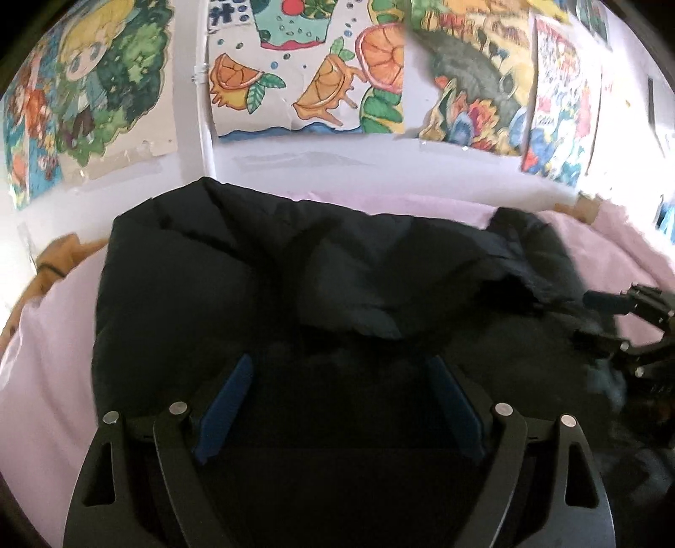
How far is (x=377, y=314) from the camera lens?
13.3cm

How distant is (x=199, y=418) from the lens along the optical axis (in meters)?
0.07

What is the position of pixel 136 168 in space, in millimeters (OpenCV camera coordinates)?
(-301, -173, 267)

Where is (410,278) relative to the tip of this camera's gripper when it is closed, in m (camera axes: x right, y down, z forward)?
(0.041, -0.038, 0.014)

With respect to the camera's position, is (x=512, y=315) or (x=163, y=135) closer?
(x=512, y=315)

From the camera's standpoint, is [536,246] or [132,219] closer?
[132,219]

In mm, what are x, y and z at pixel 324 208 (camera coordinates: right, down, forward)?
(-10, -53, 175)

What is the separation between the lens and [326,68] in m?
0.24

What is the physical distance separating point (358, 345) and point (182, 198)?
16.9cm

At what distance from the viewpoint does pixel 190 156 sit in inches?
11.23

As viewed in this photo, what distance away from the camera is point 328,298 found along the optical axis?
0.423ft

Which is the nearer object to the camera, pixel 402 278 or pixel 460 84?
pixel 402 278

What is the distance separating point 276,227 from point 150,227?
4.06 inches

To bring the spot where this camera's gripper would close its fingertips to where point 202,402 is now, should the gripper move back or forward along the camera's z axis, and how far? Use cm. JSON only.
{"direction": "back", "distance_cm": 5.7}

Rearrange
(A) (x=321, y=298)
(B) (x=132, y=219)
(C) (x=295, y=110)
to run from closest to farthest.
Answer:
(A) (x=321, y=298) → (B) (x=132, y=219) → (C) (x=295, y=110)

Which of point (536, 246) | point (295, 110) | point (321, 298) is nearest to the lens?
point (321, 298)

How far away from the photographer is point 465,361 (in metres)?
0.12

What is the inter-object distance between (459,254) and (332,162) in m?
0.26

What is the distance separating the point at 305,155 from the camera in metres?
0.33

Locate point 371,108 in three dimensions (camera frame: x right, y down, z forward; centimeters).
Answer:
(4.4, -24.1, 29.2)

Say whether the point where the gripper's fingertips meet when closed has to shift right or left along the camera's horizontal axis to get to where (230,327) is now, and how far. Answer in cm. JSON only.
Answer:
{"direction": "left", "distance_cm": 5.6}

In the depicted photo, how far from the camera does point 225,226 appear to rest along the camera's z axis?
6.42 inches

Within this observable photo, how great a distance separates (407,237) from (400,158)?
0.26 meters

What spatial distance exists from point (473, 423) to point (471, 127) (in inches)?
17.23

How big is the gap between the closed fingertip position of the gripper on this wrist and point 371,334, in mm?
20

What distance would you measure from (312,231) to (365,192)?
25.9 cm

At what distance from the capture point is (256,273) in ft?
0.49
